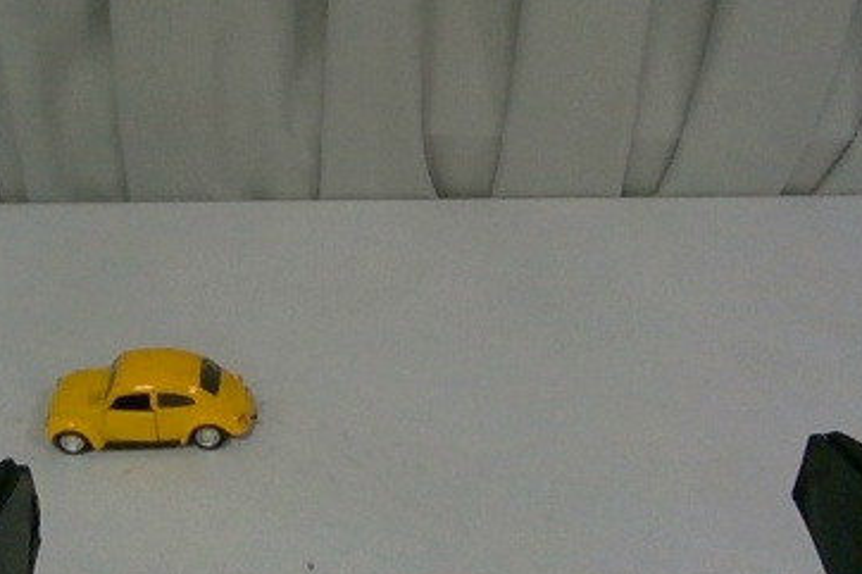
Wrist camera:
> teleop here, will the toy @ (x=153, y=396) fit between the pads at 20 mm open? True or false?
False.
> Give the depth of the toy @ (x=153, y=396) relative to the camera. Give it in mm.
Looks like 430 mm.
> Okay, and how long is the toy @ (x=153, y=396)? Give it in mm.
My estimate is 94 mm.
